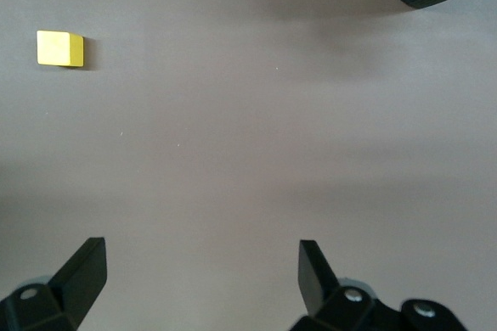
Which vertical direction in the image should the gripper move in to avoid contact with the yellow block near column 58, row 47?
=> down
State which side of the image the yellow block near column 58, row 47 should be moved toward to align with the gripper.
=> right
